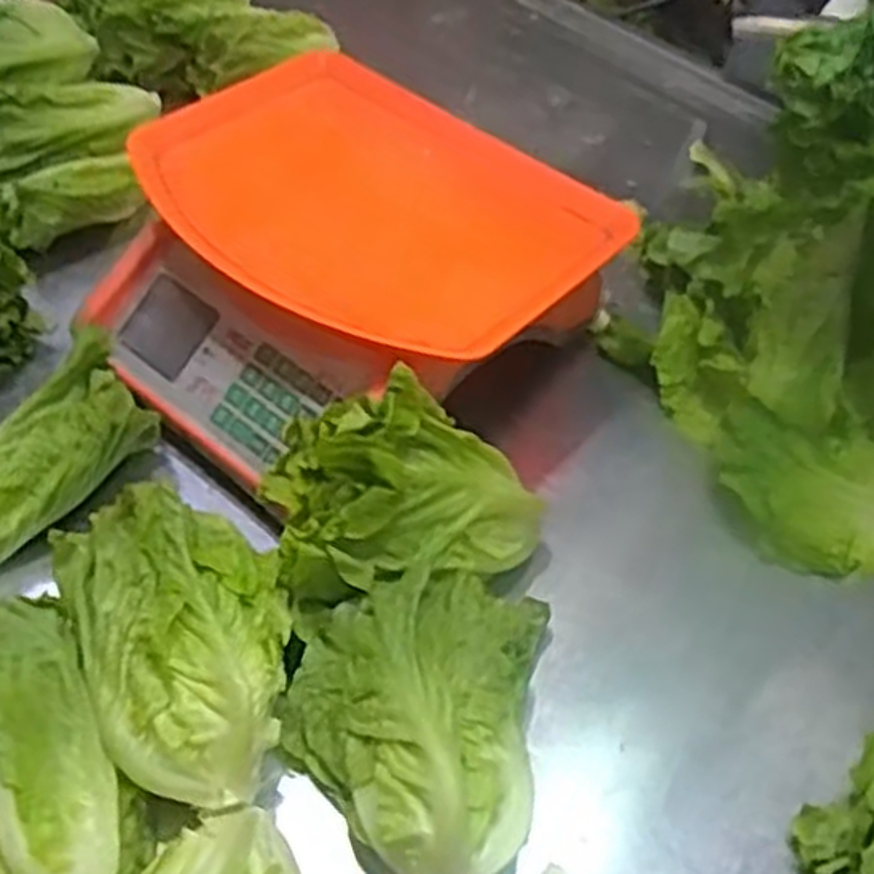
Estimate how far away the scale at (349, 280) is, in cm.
71.2
